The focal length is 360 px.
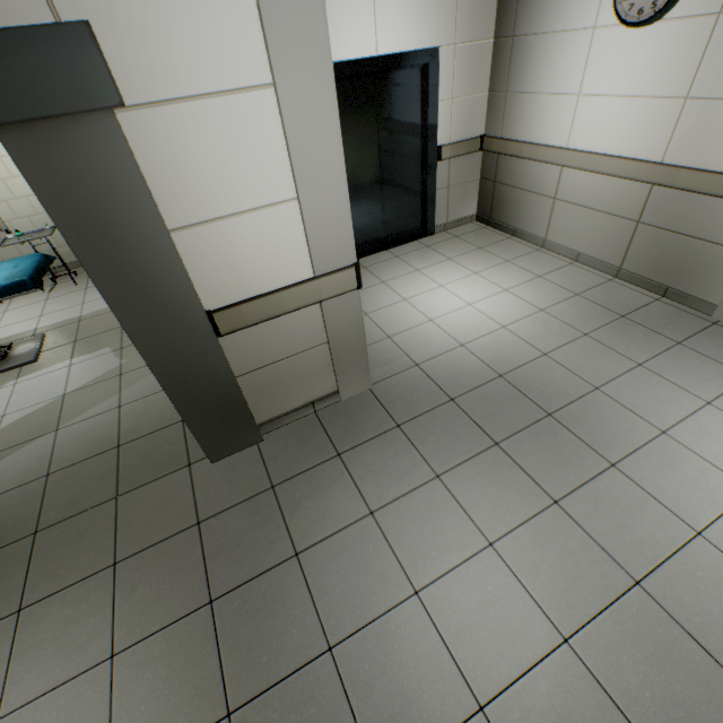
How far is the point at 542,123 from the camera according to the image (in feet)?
13.4

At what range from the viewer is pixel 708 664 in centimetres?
159

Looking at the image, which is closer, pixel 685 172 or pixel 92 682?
pixel 92 682

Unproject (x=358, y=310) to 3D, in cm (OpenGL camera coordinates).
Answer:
(-2, 37, -257)

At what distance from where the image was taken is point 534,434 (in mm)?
2570

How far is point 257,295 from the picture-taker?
2.16 metres

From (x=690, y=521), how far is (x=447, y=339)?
2.09 m

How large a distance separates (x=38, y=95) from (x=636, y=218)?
4.53 meters

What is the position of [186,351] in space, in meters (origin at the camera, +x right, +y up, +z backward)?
(-1.01, 0.06, -2.10)

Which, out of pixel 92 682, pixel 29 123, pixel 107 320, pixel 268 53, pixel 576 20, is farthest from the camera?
pixel 107 320

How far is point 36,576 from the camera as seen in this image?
86.0 inches

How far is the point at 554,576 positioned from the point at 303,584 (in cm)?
134

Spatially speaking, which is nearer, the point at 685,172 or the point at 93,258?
the point at 93,258

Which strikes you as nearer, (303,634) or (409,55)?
(303,634)

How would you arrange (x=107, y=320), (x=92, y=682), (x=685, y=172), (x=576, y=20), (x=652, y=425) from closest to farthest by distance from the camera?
(x=92, y=682) → (x=652, y=425) → (x=685, y=172) → (x=576, y=20) → (x=107, y=320)

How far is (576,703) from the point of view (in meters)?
1.54

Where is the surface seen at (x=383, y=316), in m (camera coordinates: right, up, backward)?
(0.24, 0.48, -3.88)

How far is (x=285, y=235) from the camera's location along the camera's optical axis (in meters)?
2.06

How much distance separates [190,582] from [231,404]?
1.05 m

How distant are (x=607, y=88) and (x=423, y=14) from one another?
2010 millimetres

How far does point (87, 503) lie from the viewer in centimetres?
253

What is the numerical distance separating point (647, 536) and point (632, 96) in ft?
12.1

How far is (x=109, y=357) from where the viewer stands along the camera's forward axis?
385 cm
